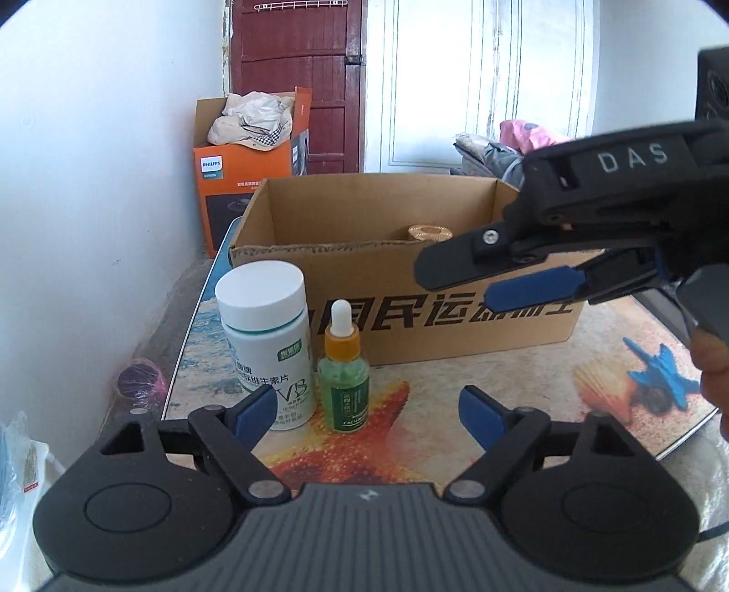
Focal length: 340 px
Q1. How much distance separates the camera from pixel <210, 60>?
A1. ~133.7 cm

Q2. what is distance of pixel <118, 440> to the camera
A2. ~6.8 cm

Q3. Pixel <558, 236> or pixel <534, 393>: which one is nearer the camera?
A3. Pixel <558, 236>

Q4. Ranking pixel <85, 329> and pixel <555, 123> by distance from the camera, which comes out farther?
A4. Pixel <555, 123>

